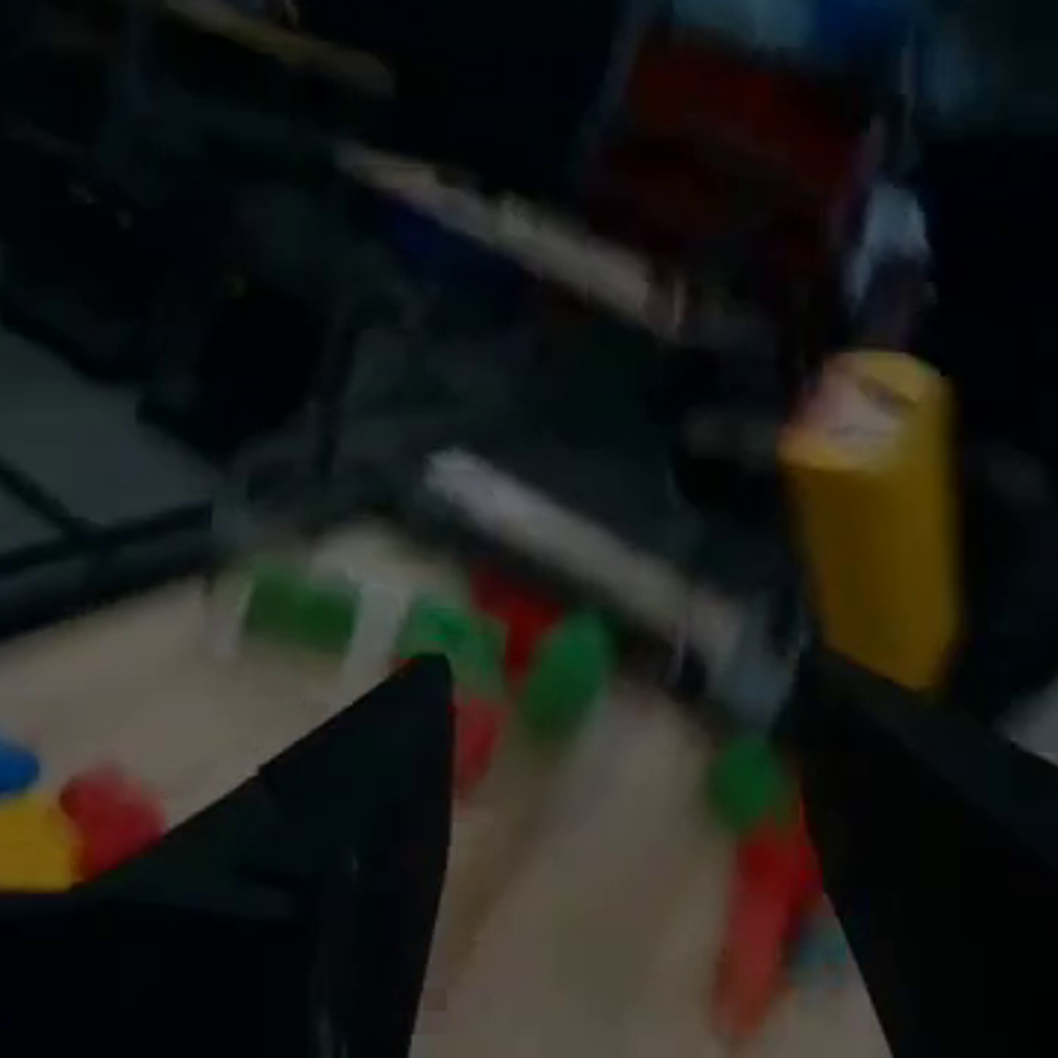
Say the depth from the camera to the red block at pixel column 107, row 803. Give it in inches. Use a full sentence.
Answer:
The range from the camera to the red block at pixel column 107, row 803 is 14.6in.
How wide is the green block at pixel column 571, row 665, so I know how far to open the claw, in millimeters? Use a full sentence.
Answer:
Edge to edge, the green block at pixel column 571, row 665 spans 47mm.
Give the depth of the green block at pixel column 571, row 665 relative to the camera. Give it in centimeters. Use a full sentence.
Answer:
The green block at pixel column 571, row 665 appears at a camera distance of 54.5cm.
